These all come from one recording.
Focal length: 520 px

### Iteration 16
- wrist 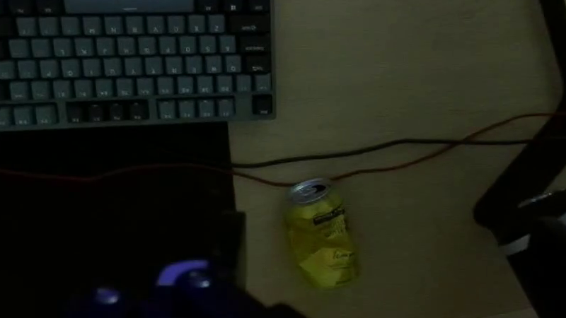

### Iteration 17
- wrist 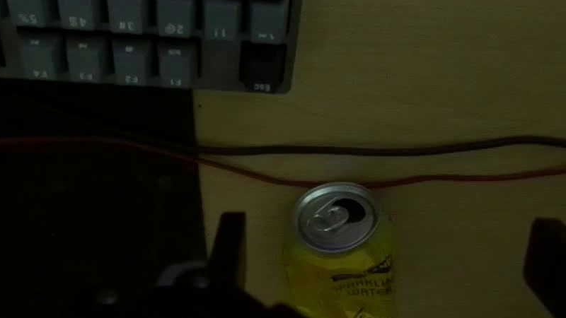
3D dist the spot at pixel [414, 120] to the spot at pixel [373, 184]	5.1 cm.
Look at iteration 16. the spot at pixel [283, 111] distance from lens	56.9 cm.
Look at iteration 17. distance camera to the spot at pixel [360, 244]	29.8 cm.
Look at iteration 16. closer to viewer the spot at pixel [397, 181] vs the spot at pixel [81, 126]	The spot at pixel [81, 126].
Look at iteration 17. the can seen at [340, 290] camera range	31.8 cm.
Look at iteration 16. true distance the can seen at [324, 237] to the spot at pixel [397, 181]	12.0 cm.
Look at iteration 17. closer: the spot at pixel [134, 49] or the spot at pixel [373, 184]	The spot at pixel [134, 49].
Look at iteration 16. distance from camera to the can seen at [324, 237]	56.7 cm.
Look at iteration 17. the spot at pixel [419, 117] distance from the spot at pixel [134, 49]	16.2 cm.
